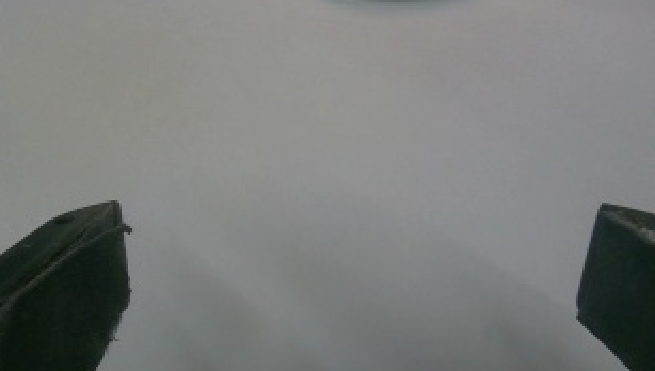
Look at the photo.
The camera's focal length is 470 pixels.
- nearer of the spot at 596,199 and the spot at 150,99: The spot at 596,199
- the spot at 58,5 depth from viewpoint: 26.0cm
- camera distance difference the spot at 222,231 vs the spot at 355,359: 2.7cm
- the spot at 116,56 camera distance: 23.1cm
